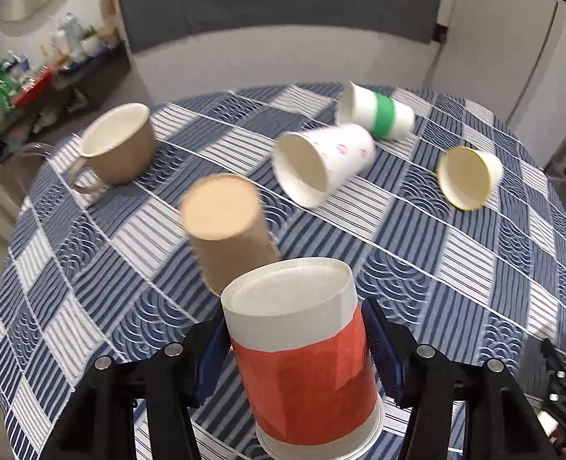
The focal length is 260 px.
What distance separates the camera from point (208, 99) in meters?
0.378

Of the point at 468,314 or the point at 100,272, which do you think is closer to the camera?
the point at 468,314

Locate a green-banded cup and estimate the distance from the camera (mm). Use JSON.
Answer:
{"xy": [376, 112], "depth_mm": 272}

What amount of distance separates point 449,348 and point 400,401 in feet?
0.569

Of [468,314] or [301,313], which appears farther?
[468,314]

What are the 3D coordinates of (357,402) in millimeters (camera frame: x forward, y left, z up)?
(82, -29, -69)

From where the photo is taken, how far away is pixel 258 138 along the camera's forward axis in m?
0.317

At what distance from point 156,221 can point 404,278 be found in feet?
0.836

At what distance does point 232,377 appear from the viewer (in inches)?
6.75

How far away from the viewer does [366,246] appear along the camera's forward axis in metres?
0.234

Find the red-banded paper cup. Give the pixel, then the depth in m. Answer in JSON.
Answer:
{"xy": [305, 365], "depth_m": 0.076}

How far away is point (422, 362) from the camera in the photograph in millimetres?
64

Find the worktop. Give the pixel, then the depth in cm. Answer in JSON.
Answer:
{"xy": [486, 265], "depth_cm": 21.8}

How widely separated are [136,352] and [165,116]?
34.4 centimetres

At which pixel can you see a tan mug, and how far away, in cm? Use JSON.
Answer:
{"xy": [119, 147], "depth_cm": 22.5}

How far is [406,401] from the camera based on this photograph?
0.057m

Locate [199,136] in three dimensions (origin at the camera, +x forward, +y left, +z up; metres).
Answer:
(0.321, 0.115, 0.128)

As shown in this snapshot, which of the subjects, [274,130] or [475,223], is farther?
[274,130]

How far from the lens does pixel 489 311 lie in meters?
0.191

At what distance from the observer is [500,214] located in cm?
25.7

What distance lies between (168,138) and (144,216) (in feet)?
0.442

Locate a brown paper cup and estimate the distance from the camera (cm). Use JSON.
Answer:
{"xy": [227, 228], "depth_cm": 14.2}
